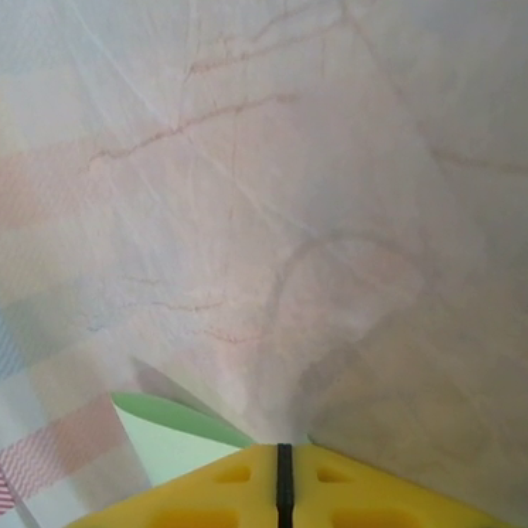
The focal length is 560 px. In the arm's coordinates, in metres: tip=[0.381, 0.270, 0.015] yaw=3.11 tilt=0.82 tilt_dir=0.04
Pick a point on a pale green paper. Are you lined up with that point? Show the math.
Pale green paper: pixel (176, 439)
Where the gripper would land if lowered straight down: (304, 460)
Offset right in the image ≈ -0.035 m
Offset up in the image ≈ -0.019 m, ignoring height (the point only appears above the landing spot because of the viewpoint)
Image right, in the arm's axes = (cos(yaw), sin(yaw)) = (cos(3.11), sin(3.11)) = (-1.000, 0.032)
Image up, in the arm's axes = (-sin(yaw), cos(yaw)) = (-0.032, -1.000)
Move = offset right * image right + offset up * image up = -0.035 * (-1.000, 0.032) + (-0.019) * (-0.032, -1.000) = (0.036, 0.018) m
Target = tip + move = (0.381, 0.270) + (0.036, 0.018) = (0.417, 0.288) m
Length of the move = sqrt(0.036^2 + 0.018^2) = 0.040 m
Lined up (within 0.02 m)? 0.040 >= 0.02, so no
